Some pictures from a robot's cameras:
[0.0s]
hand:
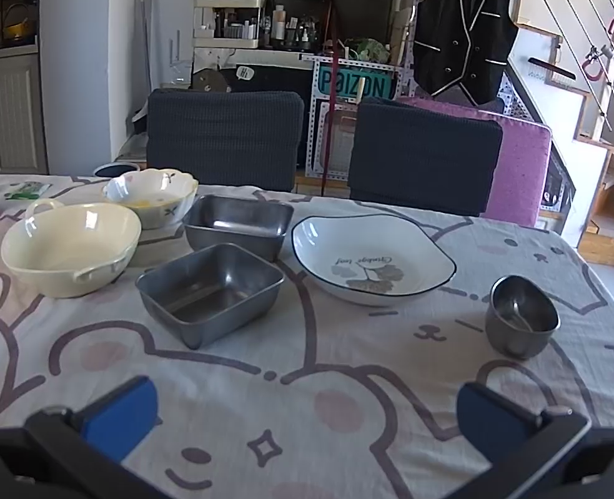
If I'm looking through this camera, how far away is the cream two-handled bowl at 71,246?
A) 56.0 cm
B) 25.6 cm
A
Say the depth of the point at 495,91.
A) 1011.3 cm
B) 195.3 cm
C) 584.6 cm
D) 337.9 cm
B
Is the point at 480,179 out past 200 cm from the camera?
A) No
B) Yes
A
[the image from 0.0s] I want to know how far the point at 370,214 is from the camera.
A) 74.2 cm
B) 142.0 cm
A
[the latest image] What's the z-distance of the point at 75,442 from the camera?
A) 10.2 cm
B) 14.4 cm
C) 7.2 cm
C
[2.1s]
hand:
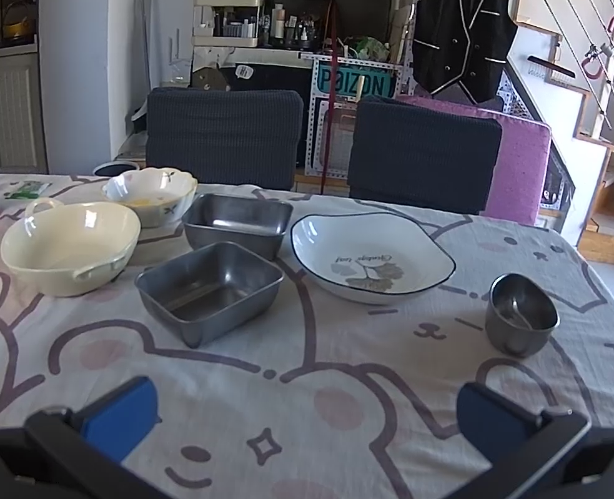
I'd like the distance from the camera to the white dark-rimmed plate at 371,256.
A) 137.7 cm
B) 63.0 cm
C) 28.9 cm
B
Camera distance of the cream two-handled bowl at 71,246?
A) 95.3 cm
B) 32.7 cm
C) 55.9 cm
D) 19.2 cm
C
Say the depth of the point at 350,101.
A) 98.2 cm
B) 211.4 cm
B
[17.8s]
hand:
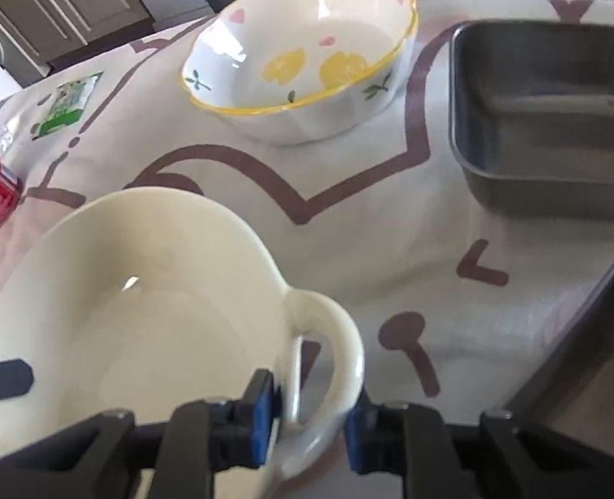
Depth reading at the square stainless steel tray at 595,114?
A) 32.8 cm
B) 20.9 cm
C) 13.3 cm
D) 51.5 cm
B
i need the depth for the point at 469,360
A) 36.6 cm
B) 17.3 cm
B
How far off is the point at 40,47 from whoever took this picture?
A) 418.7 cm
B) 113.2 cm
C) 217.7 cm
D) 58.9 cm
C
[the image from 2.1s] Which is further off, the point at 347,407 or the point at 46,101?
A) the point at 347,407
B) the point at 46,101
B
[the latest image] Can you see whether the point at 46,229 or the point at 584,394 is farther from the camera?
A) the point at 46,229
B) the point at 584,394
A
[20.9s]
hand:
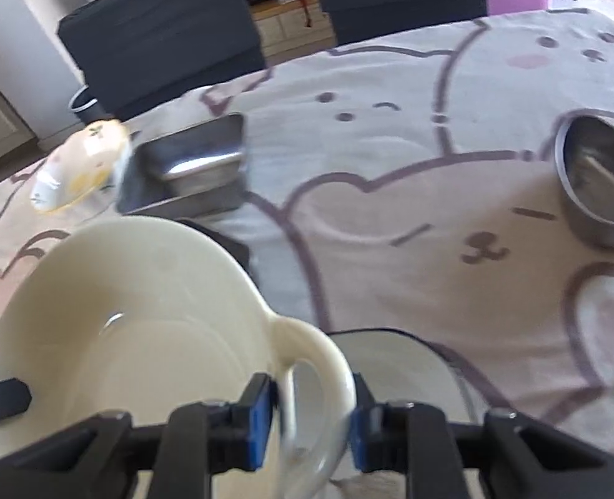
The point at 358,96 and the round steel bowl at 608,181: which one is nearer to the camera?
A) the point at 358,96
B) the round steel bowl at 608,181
B
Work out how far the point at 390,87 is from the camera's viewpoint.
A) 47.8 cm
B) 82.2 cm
A
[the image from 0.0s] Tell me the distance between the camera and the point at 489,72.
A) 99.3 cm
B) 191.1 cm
B
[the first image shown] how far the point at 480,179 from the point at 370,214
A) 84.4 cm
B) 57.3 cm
B
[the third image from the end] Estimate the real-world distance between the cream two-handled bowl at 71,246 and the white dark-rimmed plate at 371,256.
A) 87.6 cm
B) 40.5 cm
B
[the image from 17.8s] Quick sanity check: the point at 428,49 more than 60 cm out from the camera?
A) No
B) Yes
A
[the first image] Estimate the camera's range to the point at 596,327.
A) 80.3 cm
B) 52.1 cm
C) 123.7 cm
B
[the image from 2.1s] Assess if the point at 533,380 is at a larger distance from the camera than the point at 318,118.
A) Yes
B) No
B
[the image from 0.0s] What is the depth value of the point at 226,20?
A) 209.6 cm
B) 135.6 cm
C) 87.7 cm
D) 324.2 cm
A
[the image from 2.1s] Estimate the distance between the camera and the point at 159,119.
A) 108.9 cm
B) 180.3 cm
A
